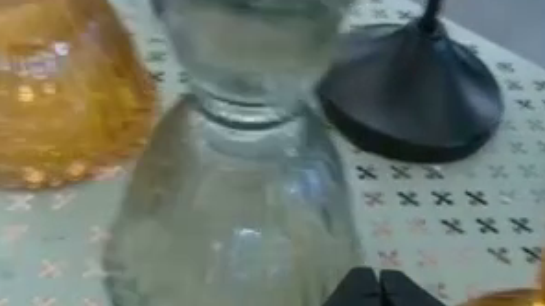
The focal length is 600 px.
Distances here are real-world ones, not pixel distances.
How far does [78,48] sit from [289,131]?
0.079 metres

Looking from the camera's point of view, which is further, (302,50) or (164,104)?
(164,104)

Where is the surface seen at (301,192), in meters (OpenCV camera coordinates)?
(0.006, 0.009, 0.131)

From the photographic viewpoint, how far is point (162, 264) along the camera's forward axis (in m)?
0.138

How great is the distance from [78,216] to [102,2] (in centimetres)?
6.1

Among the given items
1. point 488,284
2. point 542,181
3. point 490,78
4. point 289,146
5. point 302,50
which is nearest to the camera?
point 302,50

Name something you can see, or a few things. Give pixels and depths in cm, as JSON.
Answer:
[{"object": "grey-green holder", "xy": [232, 170], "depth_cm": 12.6}, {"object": "amber holder", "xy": [8, 41], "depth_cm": 16.7}]

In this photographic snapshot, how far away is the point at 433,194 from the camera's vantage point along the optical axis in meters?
0.189

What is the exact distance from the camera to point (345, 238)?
0.146m

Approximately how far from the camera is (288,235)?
0.434 ft

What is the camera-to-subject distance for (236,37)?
100mm

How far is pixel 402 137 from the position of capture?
194 millimetres

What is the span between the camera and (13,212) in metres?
0.170

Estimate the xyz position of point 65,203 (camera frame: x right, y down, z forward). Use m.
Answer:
(-0.058, 0.015, 0.174)

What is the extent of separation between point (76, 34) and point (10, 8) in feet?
0.056

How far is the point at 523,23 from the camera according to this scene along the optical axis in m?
2.240

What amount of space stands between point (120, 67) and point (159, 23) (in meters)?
0.056

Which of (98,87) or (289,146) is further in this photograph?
(98,87)
